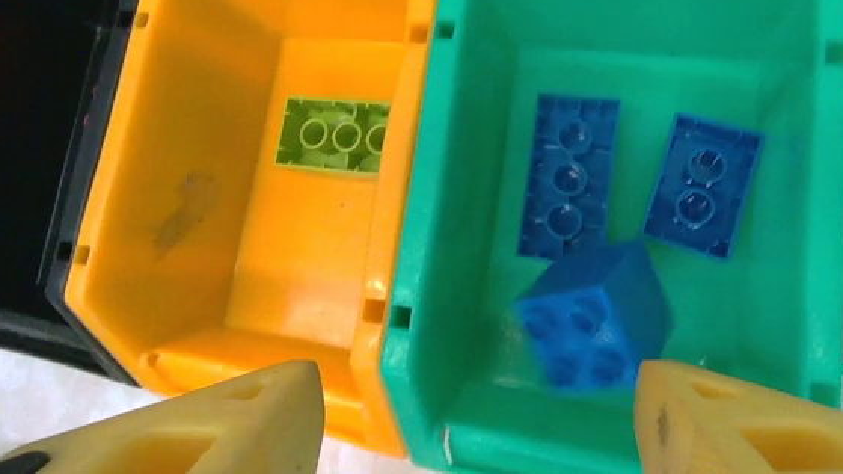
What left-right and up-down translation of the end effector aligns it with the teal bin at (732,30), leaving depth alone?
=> Right by 9.1 centimetres, then up by 2.5 centimetres.
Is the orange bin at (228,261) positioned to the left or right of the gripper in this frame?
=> Left.
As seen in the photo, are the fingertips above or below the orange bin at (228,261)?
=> Below.
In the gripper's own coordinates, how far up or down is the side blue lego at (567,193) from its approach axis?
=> Down by 3.2 centimetres.
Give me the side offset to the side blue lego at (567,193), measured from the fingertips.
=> Right by 3.4 centimetres.
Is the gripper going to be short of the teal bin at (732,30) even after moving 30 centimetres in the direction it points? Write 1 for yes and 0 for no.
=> 0
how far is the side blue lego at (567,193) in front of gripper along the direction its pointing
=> 12.5 centimetres.
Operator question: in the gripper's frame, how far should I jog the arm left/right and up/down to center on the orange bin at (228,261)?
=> Left by 11.4 centimetres, then down by 8.6 centimetres.
